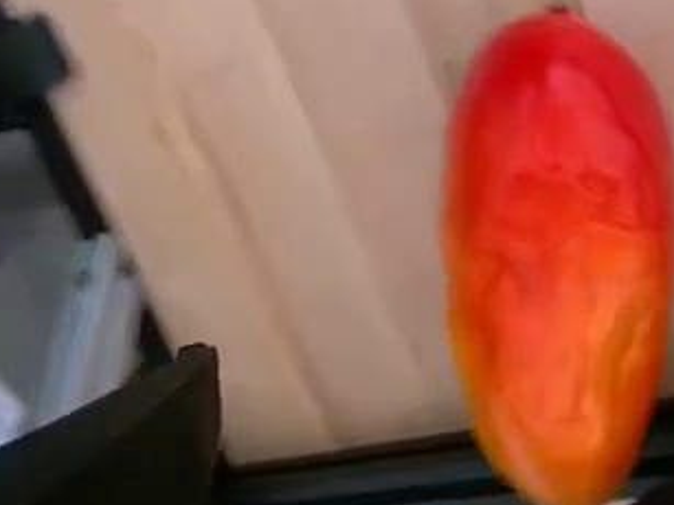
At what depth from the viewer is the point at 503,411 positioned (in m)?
0.163

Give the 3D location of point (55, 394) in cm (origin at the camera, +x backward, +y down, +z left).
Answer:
(-26.9, 5.1, 10.0)

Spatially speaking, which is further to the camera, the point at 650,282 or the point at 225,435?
the point at 225,435

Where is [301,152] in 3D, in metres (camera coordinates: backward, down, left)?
(-0.237, -0.033, 0.011)

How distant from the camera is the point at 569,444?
0.157 metres

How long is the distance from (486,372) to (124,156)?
17.4cm

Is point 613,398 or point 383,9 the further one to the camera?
point 383,9

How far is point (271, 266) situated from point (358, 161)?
0.056m

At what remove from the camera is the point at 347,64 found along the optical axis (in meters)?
0.218

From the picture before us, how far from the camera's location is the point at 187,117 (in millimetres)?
255

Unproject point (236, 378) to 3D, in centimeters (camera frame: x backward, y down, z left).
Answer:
(-28.8, 5.0, 3.9)

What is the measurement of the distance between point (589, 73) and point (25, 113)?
0.222m

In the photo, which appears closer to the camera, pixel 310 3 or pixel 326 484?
pixel 310 3

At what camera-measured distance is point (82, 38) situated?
267mm

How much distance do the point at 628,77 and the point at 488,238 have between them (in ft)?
0.157

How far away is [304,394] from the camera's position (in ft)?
0.896

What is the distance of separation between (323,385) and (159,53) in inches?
5.15

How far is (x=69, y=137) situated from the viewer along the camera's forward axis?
28.7 centimetres

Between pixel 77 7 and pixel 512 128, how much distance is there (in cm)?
18.1

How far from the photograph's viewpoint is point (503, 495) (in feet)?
0.738

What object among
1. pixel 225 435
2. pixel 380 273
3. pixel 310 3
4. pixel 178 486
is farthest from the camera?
pixel 225 435

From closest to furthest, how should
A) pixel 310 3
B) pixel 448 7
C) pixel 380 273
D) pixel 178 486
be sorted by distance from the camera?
1. pixel 178 486
2. pixel 448 7
3. pixel 310 3
4. pixel 380 273

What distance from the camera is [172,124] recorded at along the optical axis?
0.259 m
